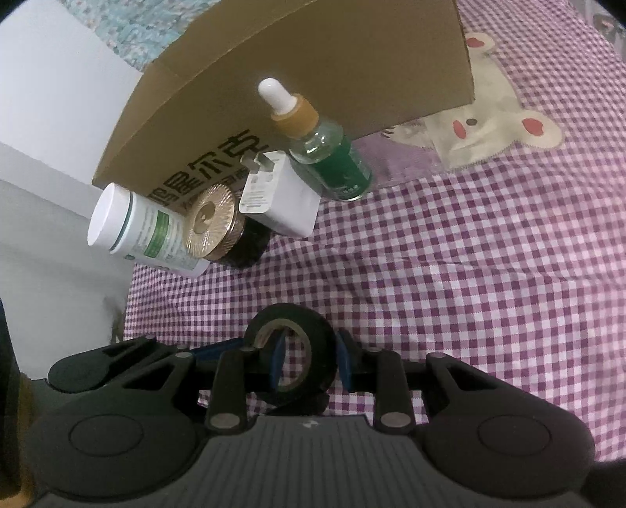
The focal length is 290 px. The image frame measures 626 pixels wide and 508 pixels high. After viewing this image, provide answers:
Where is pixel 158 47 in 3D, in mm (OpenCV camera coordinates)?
(-572, -827, 756)

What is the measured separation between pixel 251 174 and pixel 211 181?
0.258ft

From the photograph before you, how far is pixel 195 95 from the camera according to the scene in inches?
5.92

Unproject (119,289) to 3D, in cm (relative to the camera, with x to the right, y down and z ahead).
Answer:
(-82.5, 10.1, 107.0)

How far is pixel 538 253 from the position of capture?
123 mm

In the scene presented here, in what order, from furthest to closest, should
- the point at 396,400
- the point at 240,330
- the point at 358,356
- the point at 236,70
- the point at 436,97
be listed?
the point at 240,330, the point at 436,97, the point at 236,70, the point at 358,356, the point at 396,400

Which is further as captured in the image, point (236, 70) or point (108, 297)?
point (108, 297)

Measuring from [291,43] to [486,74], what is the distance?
0.512ft

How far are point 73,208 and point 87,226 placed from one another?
139 millimetres

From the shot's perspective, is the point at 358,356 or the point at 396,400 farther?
the point at 358,356

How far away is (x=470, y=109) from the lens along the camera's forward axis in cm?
16.4

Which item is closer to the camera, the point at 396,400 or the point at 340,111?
the point at 396,400

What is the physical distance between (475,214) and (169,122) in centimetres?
20.7

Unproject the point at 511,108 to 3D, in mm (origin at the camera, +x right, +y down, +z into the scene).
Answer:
(142, -111, 147)

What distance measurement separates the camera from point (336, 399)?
15.5cm

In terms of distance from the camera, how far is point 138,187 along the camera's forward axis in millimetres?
234

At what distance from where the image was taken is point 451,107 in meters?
0.170

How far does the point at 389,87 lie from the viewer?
0.157 metres

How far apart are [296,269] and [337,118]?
0.363 feet

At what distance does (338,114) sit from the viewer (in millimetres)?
181

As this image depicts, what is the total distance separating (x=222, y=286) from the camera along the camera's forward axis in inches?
9.50

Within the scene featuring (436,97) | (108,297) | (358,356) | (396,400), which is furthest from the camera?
(108,297)

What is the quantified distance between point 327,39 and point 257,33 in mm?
38
